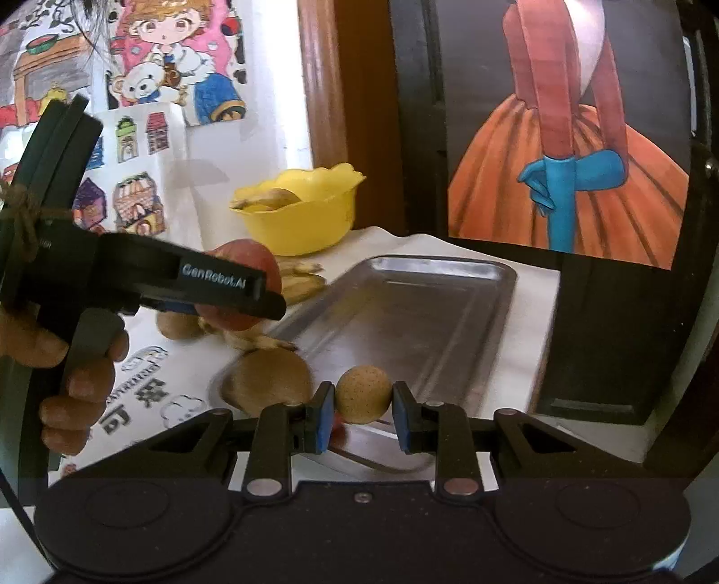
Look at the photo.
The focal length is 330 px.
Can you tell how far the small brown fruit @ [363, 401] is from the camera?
roughly 0.124 metres
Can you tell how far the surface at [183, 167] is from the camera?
roughly 0.428 metres
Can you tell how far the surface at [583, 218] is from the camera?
roughly 0.605 metres
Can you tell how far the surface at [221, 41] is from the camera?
roughly 0.391 metres
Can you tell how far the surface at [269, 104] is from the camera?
roughly 0.526 metres
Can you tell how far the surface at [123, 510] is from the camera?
roughly 0.040 metres
